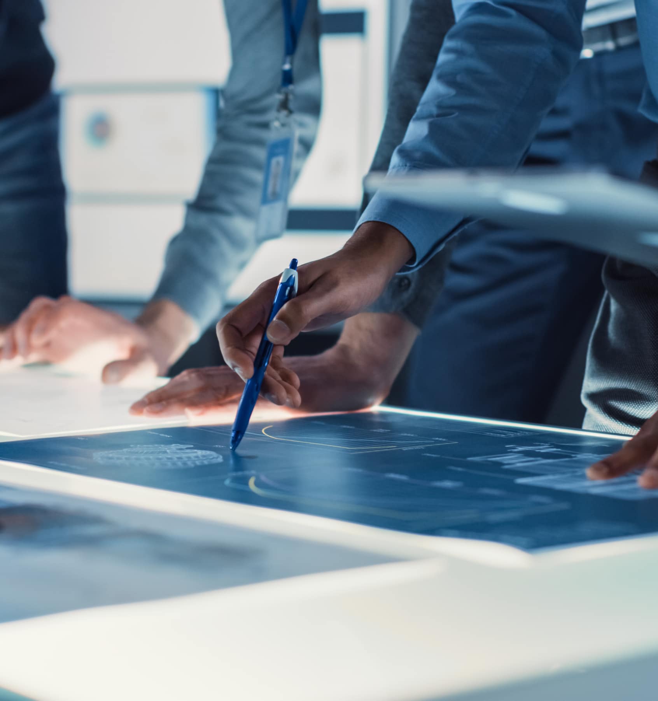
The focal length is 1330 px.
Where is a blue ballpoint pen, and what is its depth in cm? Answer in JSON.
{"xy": [263, 356], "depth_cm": 90.3}
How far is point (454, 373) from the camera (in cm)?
143.2
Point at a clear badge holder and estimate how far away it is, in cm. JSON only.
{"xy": [277, 172], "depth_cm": 127.9}
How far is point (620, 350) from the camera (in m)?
1.06
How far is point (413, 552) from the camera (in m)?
0.69
